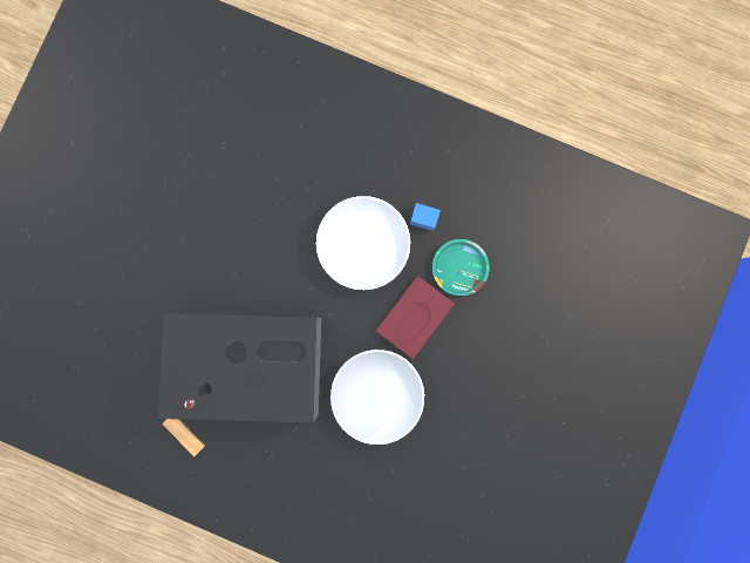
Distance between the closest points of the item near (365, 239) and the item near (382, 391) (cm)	8.4
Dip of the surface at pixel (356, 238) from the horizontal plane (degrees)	0
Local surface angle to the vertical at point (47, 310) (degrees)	90
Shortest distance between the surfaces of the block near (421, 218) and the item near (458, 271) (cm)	2.5
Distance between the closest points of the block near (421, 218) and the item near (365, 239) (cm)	0.8
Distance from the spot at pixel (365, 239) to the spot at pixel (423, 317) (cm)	14.0
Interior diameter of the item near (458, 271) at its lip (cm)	7.3
